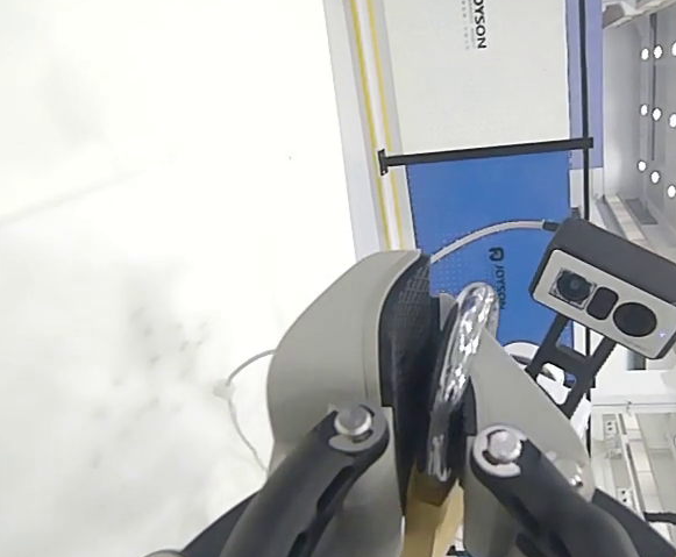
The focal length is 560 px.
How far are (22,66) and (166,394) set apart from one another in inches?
7.50

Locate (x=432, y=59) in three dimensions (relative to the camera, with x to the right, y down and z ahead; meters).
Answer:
(0.474, -1.109, 2.829)

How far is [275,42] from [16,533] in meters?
0.418

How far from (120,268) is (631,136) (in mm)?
11038

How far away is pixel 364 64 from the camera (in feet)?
9.645

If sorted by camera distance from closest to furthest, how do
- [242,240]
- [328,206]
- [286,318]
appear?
[242,240] < [286,318] < [328,206]

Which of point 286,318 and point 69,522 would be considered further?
point 286,318

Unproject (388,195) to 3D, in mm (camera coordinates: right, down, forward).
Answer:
(286, -469, 3199)

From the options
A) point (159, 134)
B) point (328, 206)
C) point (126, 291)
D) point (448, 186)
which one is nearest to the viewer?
point (126, 291)

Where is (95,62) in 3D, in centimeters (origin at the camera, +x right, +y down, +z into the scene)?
(-12.4, -11.2, 31.5)

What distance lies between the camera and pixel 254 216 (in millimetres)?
475

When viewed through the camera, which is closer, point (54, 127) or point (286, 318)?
point (54, 127)

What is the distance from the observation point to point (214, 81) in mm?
421

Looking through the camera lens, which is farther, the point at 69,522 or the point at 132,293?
the point at 132,293

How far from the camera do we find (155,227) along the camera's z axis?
357 millimetres

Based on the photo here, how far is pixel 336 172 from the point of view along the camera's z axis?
66.8 centimetres

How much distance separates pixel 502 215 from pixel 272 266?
8.806 feet

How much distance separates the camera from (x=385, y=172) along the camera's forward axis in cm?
315.5

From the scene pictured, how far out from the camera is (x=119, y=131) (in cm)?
33.2

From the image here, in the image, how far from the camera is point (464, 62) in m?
2.769

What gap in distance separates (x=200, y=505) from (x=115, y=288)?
0.165m

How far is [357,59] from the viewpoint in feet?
9.566

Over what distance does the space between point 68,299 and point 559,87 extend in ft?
9.220
